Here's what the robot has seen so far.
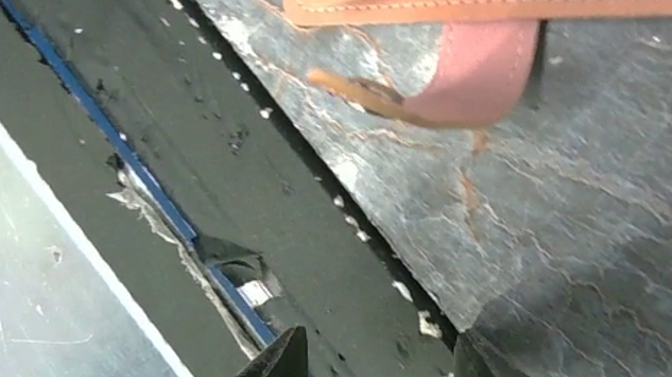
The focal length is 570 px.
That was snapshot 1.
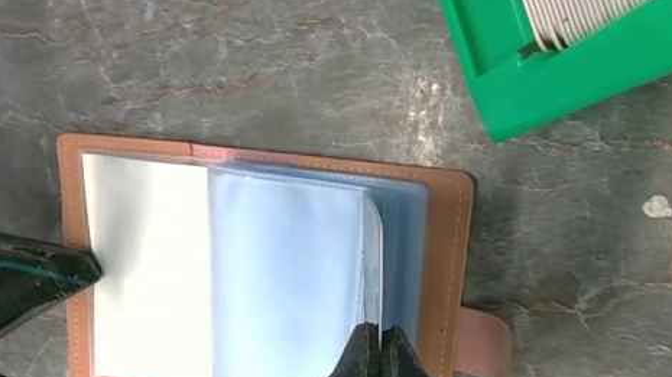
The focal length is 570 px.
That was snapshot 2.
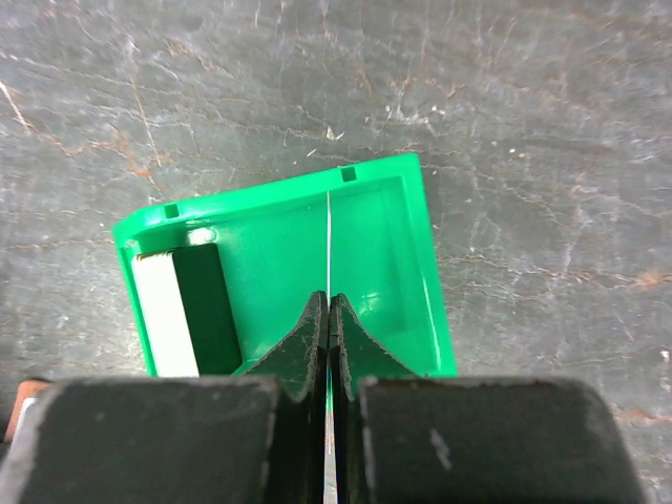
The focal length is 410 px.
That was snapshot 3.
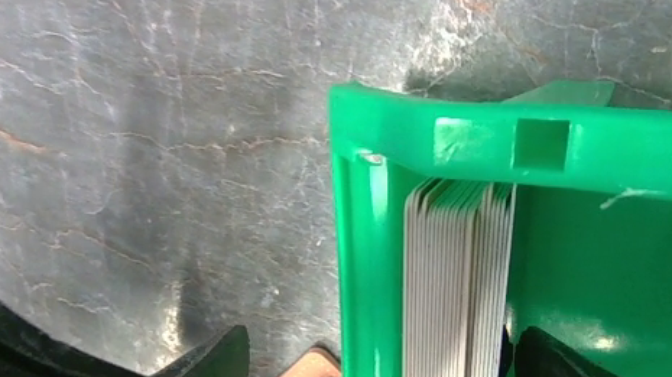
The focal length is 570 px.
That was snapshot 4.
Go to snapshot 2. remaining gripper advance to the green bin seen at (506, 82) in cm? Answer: 2.1 cm
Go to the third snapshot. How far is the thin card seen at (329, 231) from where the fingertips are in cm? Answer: 13.3 cm
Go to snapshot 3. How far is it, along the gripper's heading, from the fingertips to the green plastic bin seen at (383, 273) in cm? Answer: 8.8 cm
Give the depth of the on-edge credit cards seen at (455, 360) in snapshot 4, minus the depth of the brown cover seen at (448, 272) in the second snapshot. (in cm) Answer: -6.3 cm
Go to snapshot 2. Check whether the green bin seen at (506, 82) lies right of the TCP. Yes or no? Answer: yes
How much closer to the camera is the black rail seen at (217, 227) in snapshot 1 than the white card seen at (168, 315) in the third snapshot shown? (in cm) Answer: 4.1 cm
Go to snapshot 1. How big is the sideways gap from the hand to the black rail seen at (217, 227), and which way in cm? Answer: 5.4 cm to the left
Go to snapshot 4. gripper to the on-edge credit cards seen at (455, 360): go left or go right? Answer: right
